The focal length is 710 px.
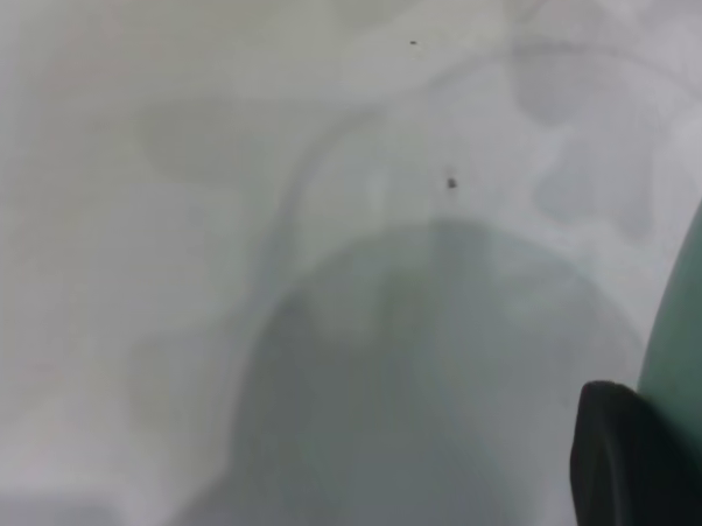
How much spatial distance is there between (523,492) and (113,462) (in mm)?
145

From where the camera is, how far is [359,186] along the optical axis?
26.8 centimetres

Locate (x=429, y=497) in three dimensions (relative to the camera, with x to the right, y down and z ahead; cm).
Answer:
(2.7, 8.0, 24.3)

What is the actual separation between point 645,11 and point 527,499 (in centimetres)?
27.4

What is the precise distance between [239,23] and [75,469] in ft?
0.537

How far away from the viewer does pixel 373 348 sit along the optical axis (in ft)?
0.819

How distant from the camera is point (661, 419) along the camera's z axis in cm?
11.2

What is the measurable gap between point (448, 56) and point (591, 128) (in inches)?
3.20

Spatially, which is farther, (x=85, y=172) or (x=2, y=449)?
(x=85, y=172)

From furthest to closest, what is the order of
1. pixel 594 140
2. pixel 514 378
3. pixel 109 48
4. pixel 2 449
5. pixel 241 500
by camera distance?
pixel 594 140 → pixel 514 378 → pixel 109 48 → pixel 241 500 → pixel 2 449

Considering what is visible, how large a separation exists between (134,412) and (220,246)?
59mm

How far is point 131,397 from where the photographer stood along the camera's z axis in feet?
0.684

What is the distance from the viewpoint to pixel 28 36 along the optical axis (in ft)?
0.745

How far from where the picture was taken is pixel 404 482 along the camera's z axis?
24.0cm

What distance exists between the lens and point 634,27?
38.0 cm

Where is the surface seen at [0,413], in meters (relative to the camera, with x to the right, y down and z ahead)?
(-0.093, 0.040, 0.192)

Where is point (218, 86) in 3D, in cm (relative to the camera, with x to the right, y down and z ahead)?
(-4.6, -6.2, 25.3)

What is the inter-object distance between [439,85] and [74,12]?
0.143 meters

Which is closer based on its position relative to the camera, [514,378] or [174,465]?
[174,465]

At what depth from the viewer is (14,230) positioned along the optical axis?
0.206 meters

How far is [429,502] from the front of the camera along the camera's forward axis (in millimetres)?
242

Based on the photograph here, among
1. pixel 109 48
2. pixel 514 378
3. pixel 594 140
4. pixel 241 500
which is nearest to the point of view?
pixel 241 500

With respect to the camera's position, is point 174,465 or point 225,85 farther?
point 225,85
